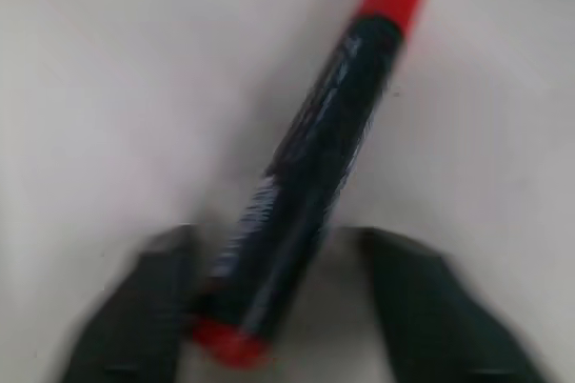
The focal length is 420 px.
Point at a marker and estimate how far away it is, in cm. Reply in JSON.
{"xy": [258, 269], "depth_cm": 8.4}
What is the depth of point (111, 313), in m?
0.071
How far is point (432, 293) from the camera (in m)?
0.072
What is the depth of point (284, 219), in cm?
8.8
